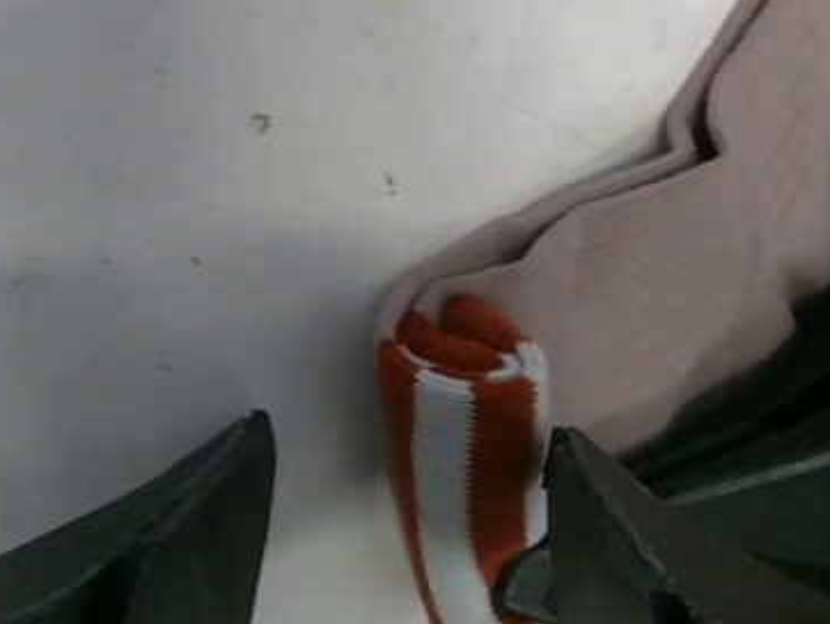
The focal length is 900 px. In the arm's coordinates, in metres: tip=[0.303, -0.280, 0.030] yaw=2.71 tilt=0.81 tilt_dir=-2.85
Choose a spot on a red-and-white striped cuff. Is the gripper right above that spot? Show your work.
Red-and-white striped cuff: pixel (464, 381)
Going straight down, the gripper lands at: (397, 436)
Gap right in the image ~ 0.007 m
Gap up in the image ~ 0.011 m
Image right, in the arm's axes = (cos(yaw), sin(yaw)) = (cos(2.71), sin(2.71)) = (-0.908, 0.418)
Image up, in the arm's axes = (-sin(yaw), cos(yaw)) = (-0.418, -0.908)
Move = gap right * image right + gap up * image up = 0.007 * (-0.908, 0.418) + 0.011 * (-0.418, -0.908) = (-0.011, -0.007) m
New position = tip + move = (0.303, -0.280) + (-0.011, -0.007) = (0.292, -0.287) m
Length of the move = sqrt((-0.011)**2 + (-0.007)**2) = 0.013 m
Lined up (within 0.02 m)? 0.013 < 0.02, so yes
